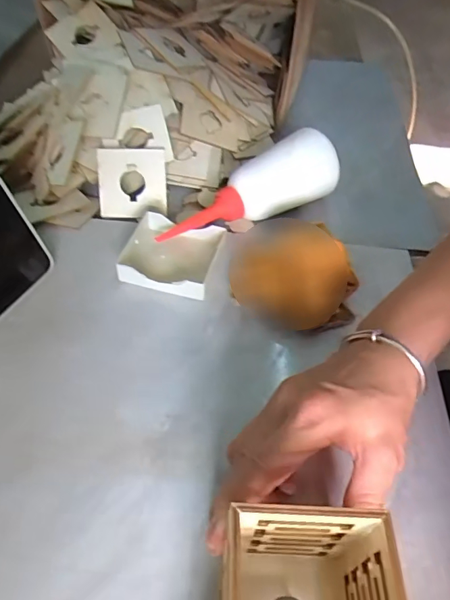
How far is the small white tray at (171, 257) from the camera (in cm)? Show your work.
Edges: (125, 244), (210, 265)
Actual size ≈ 7.4 cm
Size in the image = √((210 − 125)² + (265 − 244)²) = 88 px
Focal length ≈ 470 px
Distance = focal length × actual size / size in the image = 470 × 7.4 / 88 = 39.5 cm
